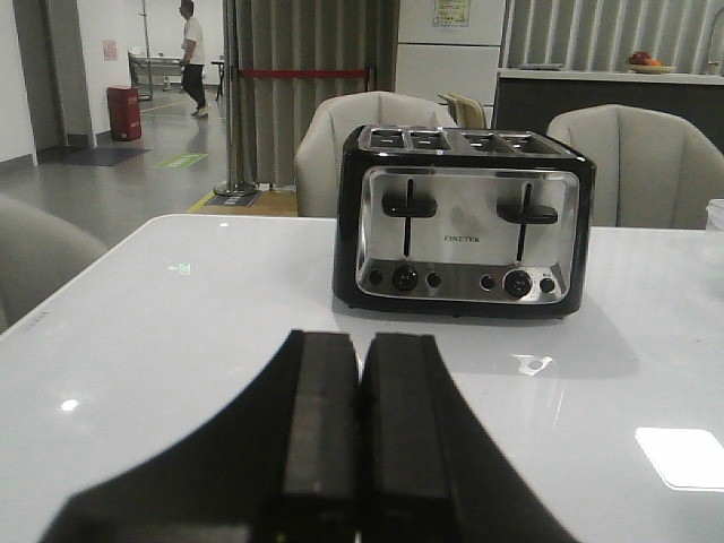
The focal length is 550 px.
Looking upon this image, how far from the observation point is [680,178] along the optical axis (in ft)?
4.445

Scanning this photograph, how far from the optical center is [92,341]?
529mm

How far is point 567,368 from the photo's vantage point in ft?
1.680

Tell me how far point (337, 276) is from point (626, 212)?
1.067 m

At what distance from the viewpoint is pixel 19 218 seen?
0.675 metres

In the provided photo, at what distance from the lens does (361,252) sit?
0.572 m

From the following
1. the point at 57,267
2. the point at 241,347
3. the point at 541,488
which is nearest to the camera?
the point at 541,488

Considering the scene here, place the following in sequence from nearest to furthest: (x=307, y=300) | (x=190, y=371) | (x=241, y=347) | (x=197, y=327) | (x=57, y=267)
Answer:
(x=190, y=371)
(x=241, y=347)
(x=197, y=327)
(x=307, y=300)
(x=57, y=267)

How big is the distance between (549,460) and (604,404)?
98 mm

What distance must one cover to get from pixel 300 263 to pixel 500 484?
2.212 ft

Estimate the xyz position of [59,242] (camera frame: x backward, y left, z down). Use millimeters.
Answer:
(-713, 387, -5)

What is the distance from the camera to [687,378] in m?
0.501

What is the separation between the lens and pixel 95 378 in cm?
47.0

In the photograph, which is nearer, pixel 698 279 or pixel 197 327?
pixel 197 327

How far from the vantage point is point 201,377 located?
1.566 ft

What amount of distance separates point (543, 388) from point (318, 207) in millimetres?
965

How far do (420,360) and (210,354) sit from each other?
17.32 inches

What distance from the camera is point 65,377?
471mm

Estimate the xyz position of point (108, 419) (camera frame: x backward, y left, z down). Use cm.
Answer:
(-42.1, 19.2, 13.0)

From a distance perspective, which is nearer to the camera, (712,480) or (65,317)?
(712,480)

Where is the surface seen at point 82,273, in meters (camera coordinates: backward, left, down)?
(-0.684, 0.344, 0.033)

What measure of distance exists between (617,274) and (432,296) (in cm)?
31.7
